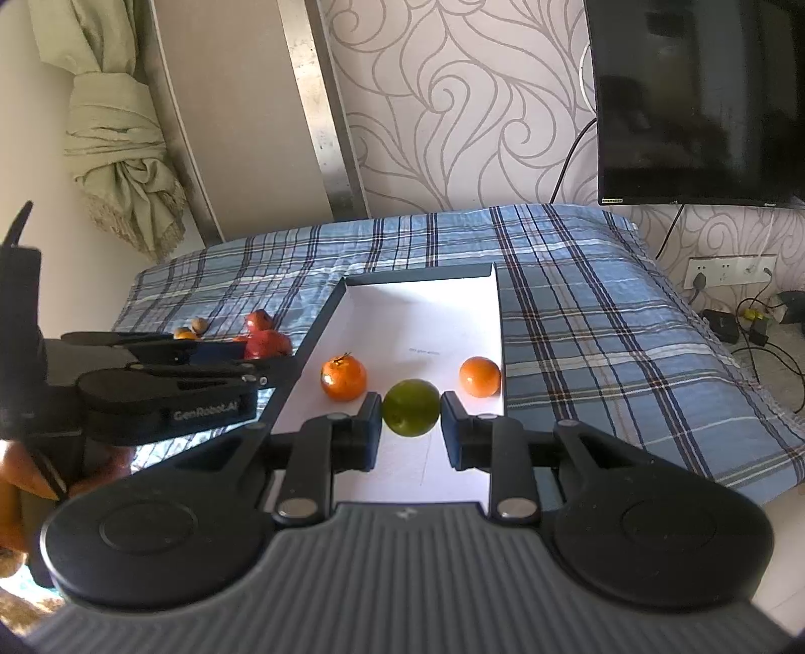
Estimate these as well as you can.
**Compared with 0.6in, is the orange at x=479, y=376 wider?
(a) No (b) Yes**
b

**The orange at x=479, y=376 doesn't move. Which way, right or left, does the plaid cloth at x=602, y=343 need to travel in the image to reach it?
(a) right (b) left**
b

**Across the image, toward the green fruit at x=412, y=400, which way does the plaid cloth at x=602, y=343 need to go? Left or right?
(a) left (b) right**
a

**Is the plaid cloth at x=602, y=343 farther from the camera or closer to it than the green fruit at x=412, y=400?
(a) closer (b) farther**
b

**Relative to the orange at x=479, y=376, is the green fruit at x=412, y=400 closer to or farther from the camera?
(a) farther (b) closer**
b

